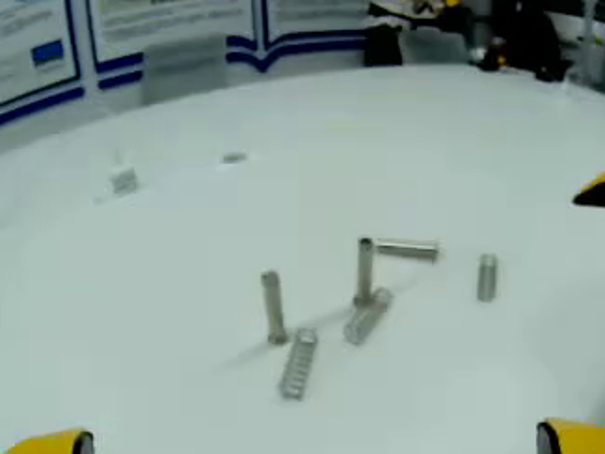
[request] How far away from the viewer does point x=123, y=207 sit?
[reply] about 0.48 m
[request] Is it point x=146, y=374 or point x=270, y=30 that's closer to the camera?
[reply] point x=146, y=374
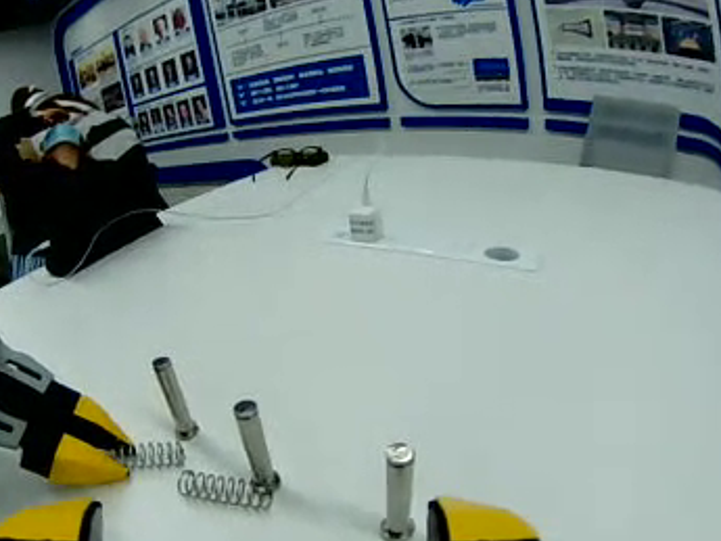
[request] How far away from the viewer does point x=228, y=155 sit?
[reply] about 3.07 m
[request] Is it point x=389, y=28 or point x=602, y=527 that's closer to the camera?
[reply] point x=602, y=527
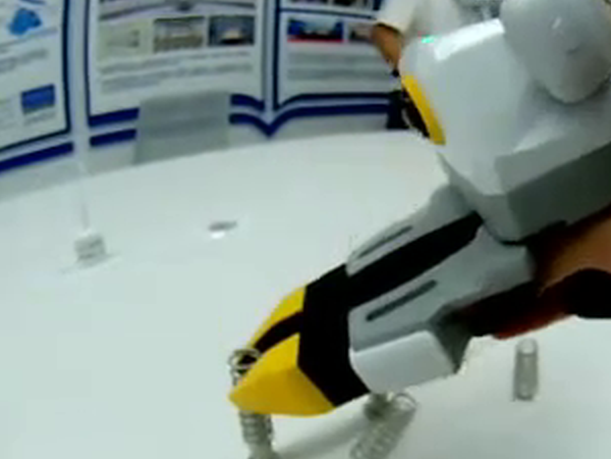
[request] How far away from the viewer does point x=170, y=302 sit?
[reply] about 0.38 m
[request] Is it point x=273, y=133 or point x=359, y=137 that's closer to the camera?
[reply] point x=359, y=137
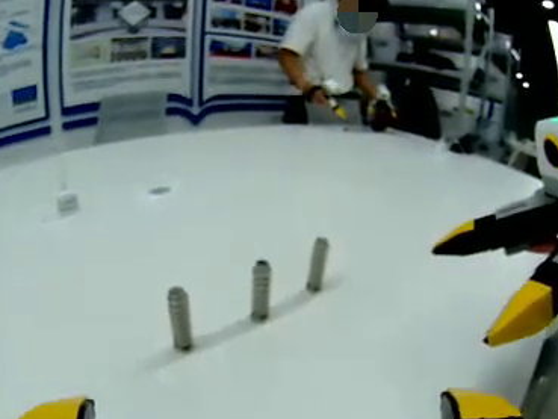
[request] How far away from the viewer does point x=483, y=67 sit?
[reply] about 2.58 m
[request] Is it point x=266, y=59 or point x=82, y=418 that's closer to the camera?
[reply] point x=82, y=418
